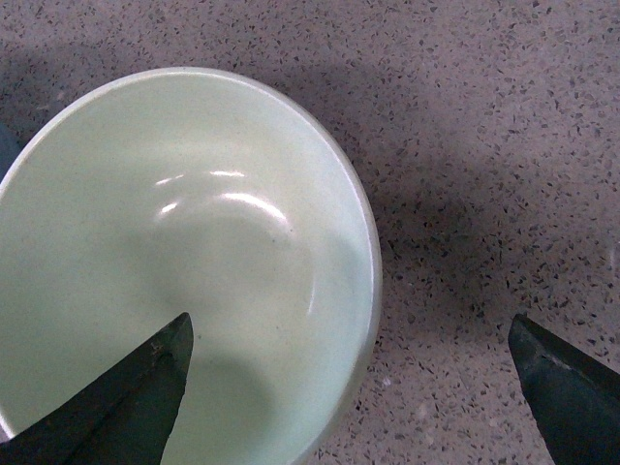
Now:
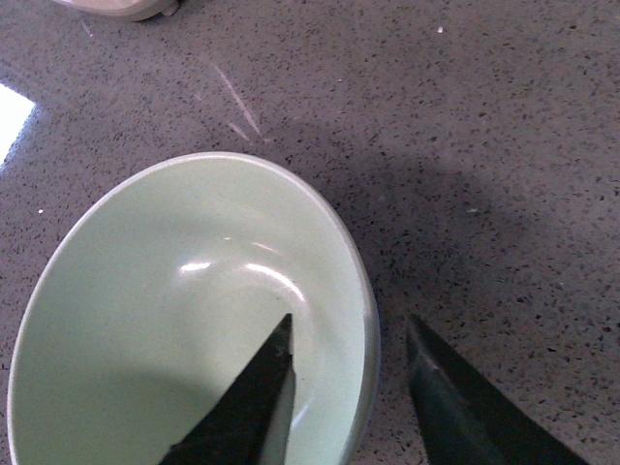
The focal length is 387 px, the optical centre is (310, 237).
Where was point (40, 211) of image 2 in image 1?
out of view
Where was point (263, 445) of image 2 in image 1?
on the gripper
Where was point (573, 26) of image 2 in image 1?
out of view
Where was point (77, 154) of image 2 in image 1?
out of view
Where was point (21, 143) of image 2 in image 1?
out of view
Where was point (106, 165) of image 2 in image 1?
out of view
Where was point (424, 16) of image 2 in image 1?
out of view
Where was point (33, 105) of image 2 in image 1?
out of view
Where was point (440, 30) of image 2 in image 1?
out of view
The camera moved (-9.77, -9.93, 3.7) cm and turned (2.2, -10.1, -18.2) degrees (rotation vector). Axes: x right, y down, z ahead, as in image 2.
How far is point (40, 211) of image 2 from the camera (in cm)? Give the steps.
Match in image 1: out of view, so can't triangulate
Depth by eye ≈ 25.6 cm
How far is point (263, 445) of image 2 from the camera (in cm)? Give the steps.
Match in image 1: it moves with the camera, so can't triangulate
Depth by eye ≈ 6.4 cm
